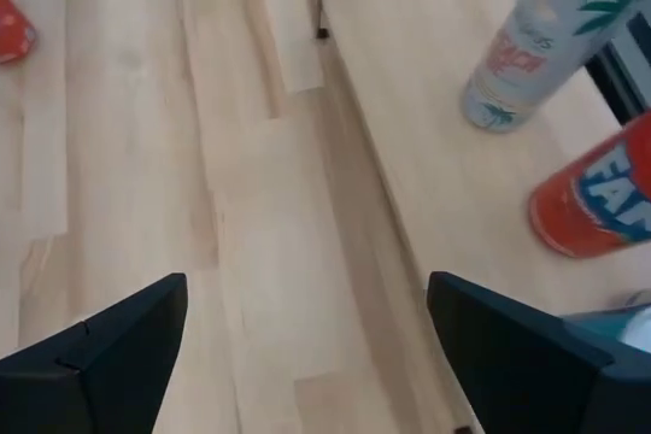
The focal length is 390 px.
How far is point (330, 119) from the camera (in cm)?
38.7
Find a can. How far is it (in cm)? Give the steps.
Position in the image: (596, 205)
Endpoints: (588, 152), (648, 240)
Size in pixels = √((648 - 588)² + (240 - 152)²) = 107 px
Physical size ≈ 5.9 cm
Depth = focal length × physical size / size in pixels = 390 × 5.9 / 107 = 21.5 cm
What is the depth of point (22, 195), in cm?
38.5
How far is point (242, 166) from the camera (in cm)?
37.8
